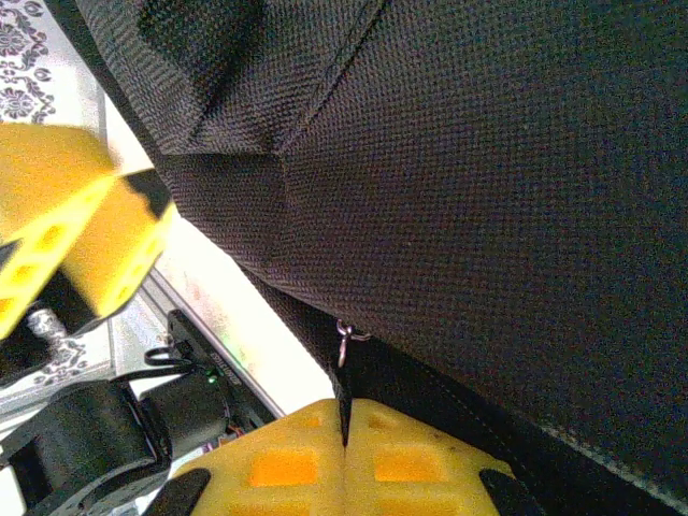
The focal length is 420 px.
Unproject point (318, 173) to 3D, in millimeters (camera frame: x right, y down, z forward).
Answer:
(-5, -17, 80)

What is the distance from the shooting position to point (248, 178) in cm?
9.1

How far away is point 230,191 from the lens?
9.4 centimetres

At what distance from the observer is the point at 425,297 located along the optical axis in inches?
2.51

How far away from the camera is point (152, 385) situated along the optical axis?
0.382 m

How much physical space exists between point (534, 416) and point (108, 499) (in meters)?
0.319

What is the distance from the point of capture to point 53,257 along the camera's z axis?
0.381ft

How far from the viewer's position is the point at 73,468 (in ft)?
0.895

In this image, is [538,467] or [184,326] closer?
[538,467]

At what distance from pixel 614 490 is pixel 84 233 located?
0.614 feet

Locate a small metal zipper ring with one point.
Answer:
[342,344]

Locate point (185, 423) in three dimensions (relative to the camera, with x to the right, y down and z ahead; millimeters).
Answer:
(-126, 128, 335)

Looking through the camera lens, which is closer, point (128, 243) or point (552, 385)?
point (552, 385)

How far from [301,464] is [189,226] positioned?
12.86 inches

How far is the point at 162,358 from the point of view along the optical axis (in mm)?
400

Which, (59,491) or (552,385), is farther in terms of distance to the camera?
(59,491)

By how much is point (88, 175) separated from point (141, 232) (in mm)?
61

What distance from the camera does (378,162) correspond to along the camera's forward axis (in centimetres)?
7.3
